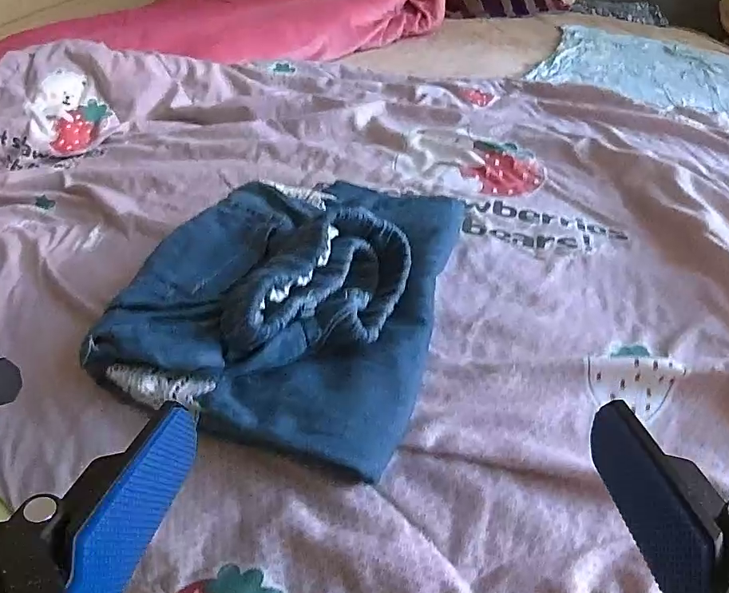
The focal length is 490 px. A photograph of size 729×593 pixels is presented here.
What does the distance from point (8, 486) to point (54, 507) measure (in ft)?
0.890

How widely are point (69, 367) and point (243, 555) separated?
7.39 inches

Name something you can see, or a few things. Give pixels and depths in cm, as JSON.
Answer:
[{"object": "pink blanket", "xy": [247, 21], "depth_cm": 80.7}, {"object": "pants", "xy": [303, 316], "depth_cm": 25.1}, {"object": "bed cover", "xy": [670, 276], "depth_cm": 31.3}, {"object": "light blue cloth", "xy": [662, 73], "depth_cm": 81.5}]

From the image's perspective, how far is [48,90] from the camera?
57.4 cm

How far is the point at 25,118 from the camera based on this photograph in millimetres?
546

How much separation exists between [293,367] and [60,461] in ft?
0.531

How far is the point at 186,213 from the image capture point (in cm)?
43.0

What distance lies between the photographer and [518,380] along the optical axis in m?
0.247

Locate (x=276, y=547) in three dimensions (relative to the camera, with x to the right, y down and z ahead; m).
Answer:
(-0.041, 0.115, 0.202)

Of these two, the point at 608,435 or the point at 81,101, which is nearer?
the point at 608,435

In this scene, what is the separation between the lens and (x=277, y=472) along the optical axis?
0.765 ft

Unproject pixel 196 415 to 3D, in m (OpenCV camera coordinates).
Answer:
(-0.087, 0.062, 0.239)

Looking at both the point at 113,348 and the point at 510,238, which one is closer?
the point at 113,348

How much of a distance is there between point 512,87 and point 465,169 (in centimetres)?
32.8

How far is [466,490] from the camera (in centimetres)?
21.2

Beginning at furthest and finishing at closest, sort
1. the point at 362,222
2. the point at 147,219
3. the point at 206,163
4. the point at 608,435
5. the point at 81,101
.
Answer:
the point at 81,101
the point at 206,163
the point at 147,219
the point at 362,222
the point at 608,435

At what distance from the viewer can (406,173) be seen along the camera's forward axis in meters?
0.446

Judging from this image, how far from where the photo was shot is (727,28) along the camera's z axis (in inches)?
49.77
